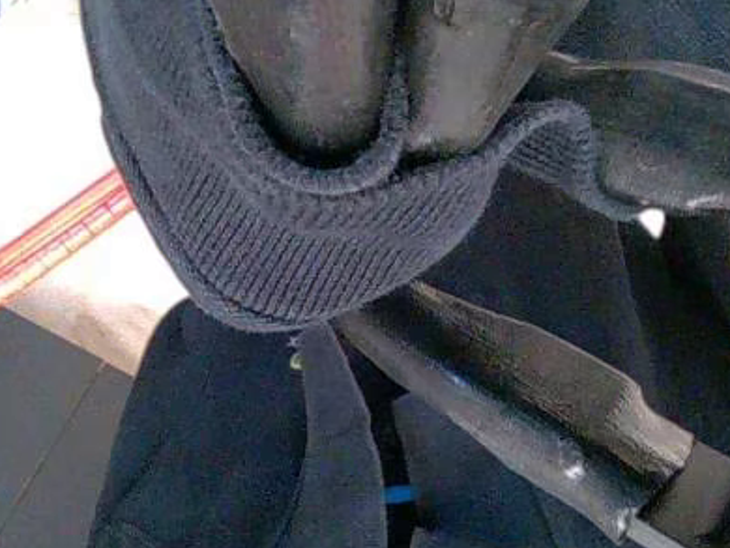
Question: Can you tell if the spot at pixel <620, 115> is closer to the camera than the spot at pixel <307, 85>? Write 1 for yes and 0 for no.
Answer: 0

Question: Can you tell if the spot at pixel <296, 302> is closer to the camera than the spot at pixel <304, 72>? Write 1 for yes and 0 for no.
Answer: 0

Question: Can you tell how far the spot at pixel <446, 187> is from the camera in meters? A rough figure will do. Number only.
Answer: 0.07

Question: In this image, is the spot at pixel <364, 219> over 0.1 m away from the camera? Write 1 for yes and 0 for no.
Answer: 0

Question: Where along the depth axis is the spot at pixel <216, 217>, counting from the camera in meters? A rough figure will do. Number only.
Answer: 0.08

